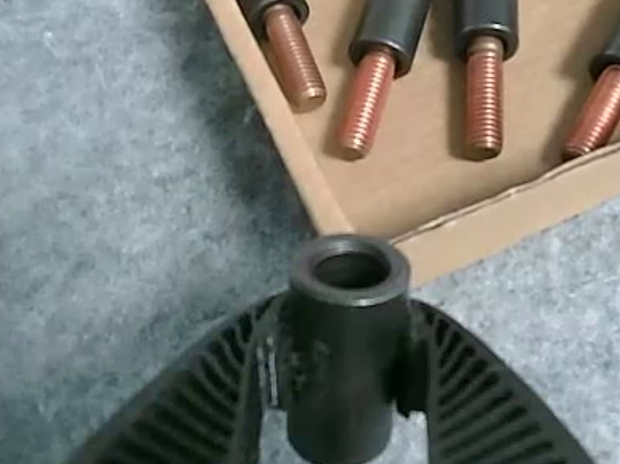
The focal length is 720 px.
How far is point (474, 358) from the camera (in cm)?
10.9
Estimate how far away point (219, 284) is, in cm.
17.3
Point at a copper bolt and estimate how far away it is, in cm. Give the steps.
Location: (375, 73)
Endpoints: (348, 157), (383, 47)
Apparent size = √((383 - 348)² + (157 - 47)²) = 115 px
Actual size ≈ 3.0 cm
Distance from the camera = focal length × actual size / apparent size = 720 × 3.0 / 115 = 18.8 cm
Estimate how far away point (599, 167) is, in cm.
14.6
